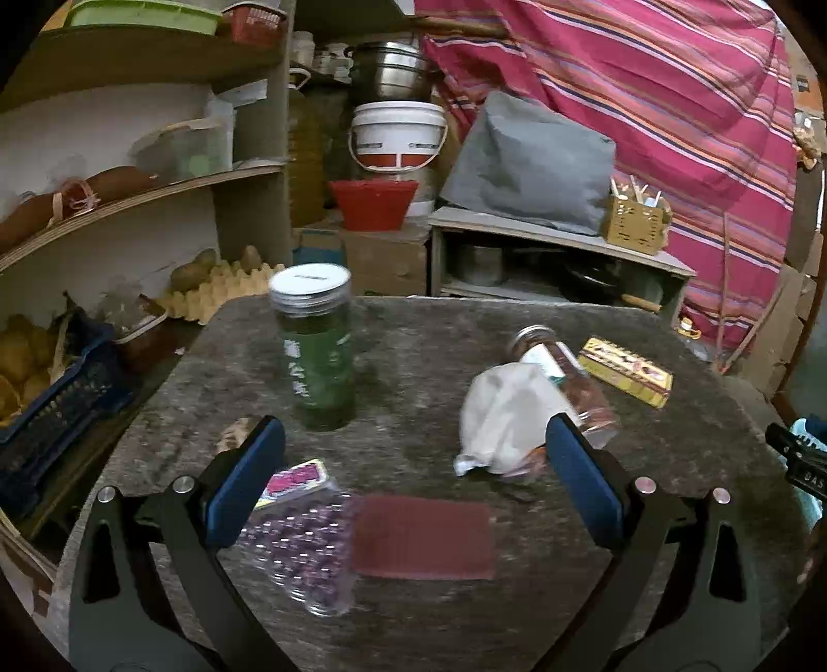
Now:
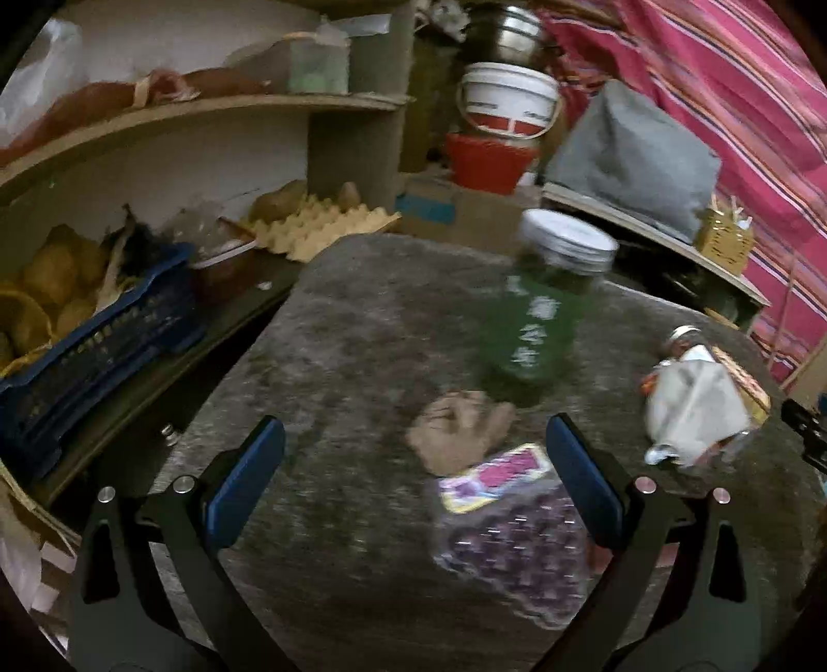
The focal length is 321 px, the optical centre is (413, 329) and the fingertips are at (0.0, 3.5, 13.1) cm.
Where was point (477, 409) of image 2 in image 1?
[249, 430]
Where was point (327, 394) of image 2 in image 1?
[185, 430]
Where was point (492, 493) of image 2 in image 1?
[273, 496]
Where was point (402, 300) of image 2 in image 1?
[252, 352]
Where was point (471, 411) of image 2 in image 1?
[244, 432]
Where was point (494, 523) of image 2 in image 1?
[268, 519]
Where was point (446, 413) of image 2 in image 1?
[230, 435]
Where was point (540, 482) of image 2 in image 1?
[315, 490]
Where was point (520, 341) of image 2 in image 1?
[292, 377]
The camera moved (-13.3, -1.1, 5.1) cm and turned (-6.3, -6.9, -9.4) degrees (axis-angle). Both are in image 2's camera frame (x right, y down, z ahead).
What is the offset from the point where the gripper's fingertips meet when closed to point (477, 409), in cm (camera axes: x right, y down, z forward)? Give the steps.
Same point in image 1: (249, 430)
Lens distortion: too large to triangulate
Estimated depth ~ 16.2 cm
Right of the camera ~ 3.4 cm
Down from the camera ~ 4.2 cm
From the fingertips = (right, down, depth) - fingertips = (3.4, 4.2, 16.2) - (0.0, 3.5, 13.1) = (3.4, 0.7, 3.1) cm
Is that point where the fingertips would close? no
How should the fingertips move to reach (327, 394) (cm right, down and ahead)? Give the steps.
Same point in image 1: (185, 430)
Lens distortion: too large to triangulate
Estimated depth ~ 20.8 cm
Right of the camera ~ -5.8 cm
Down from the camera ~ 4.4 cm
From the fingertips = (right, down, depth) - fingertips = (-5.8, 4.4, 20.8) - (0.0, 3.5, 13.1) = (-5.8, 0.9, 7.7) cm
Is that point where the fingertips would close? no
